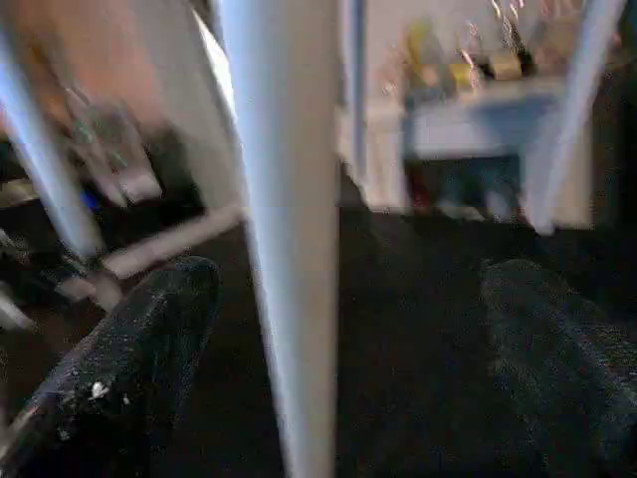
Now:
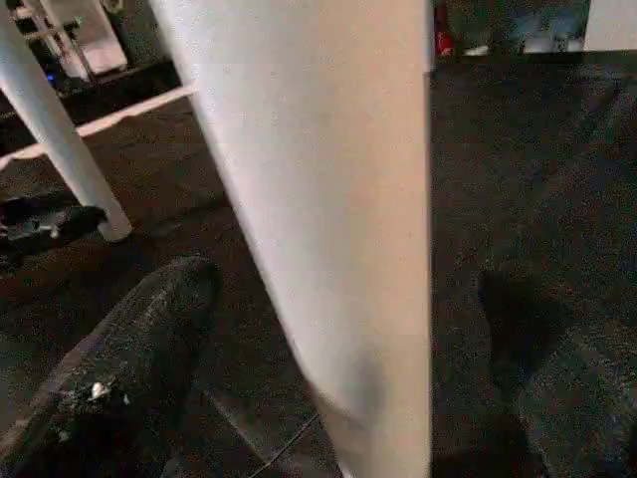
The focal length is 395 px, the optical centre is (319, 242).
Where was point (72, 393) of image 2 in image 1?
on the gripper
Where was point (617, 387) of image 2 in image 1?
on the gripper
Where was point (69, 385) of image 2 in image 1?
on the gripper
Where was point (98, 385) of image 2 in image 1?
on the gripper
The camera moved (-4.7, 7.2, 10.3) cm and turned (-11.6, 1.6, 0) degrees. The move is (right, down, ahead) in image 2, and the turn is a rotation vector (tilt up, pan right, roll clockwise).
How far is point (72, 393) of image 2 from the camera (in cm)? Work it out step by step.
In image 1: it moves with the camera, so can't triangulate
Depth by eye ≈ 5.9 cm
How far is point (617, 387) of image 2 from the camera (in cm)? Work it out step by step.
In image 1: it moves with the camera, so can't triangulate
Depth by eye ≈ 5.7 cm
